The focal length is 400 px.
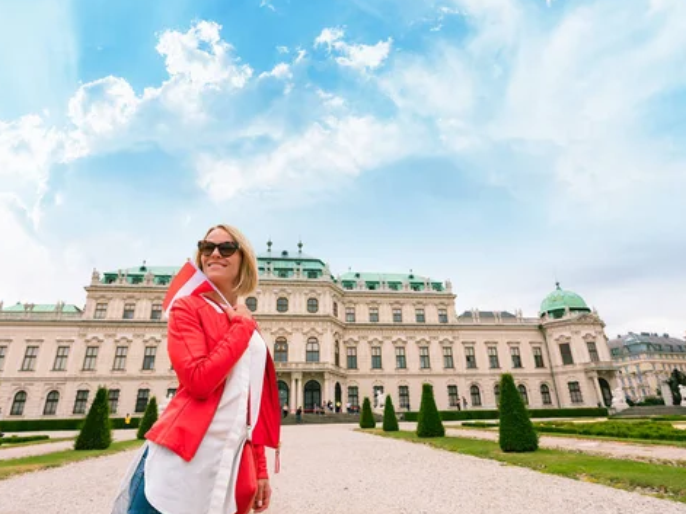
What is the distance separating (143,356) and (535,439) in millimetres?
36447

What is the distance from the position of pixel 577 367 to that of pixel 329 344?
82.7ft

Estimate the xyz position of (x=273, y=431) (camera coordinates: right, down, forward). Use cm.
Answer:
(-40, 100, 224)

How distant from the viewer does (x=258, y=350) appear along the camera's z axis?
84.5 inches

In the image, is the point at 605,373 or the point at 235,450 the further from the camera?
the point at 605,373

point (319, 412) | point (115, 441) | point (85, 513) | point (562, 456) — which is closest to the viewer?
point (85, 513)

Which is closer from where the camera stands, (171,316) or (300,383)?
(171,316)

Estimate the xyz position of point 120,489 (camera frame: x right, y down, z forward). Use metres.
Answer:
(-1.05, 1.11, 1.87)

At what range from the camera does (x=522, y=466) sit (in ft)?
29.3

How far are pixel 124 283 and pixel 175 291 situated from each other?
43672 mm

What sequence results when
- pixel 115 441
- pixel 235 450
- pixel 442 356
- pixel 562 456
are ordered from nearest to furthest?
pixel 235 450, pixel 562 456, pixel 115 441, pixel 442 356

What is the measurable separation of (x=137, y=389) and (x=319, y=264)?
21.3 metres

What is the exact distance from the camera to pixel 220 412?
1.84 meters

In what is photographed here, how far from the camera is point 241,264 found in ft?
8.30

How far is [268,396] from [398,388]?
40.4 metres

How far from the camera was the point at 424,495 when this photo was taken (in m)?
6.48

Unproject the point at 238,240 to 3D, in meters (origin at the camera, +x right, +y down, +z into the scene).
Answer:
(-0.67, -0.09, 2.54)

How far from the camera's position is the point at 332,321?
39.7 meters

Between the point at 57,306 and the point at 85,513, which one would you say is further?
the point at 57,306

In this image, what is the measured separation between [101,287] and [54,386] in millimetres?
9622

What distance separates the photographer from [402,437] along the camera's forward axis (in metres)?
17.5

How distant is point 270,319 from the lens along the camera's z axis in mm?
38765

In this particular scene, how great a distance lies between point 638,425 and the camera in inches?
675
